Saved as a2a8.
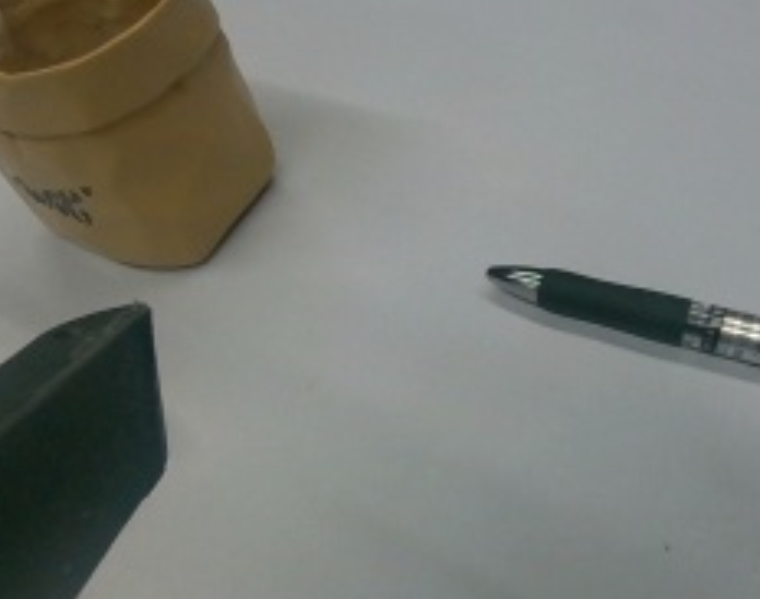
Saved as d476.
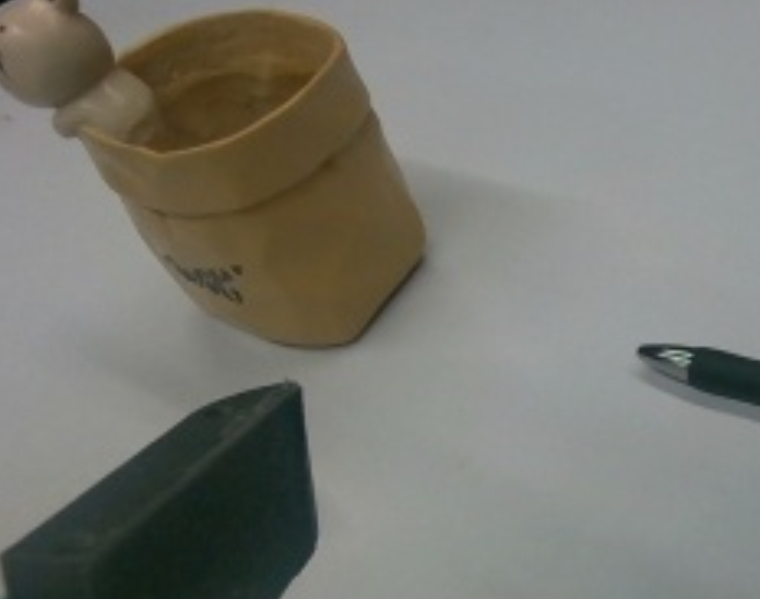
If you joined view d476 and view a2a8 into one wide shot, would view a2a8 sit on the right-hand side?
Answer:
Yes.
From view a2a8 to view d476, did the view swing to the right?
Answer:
No.
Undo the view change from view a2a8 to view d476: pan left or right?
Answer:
Right.
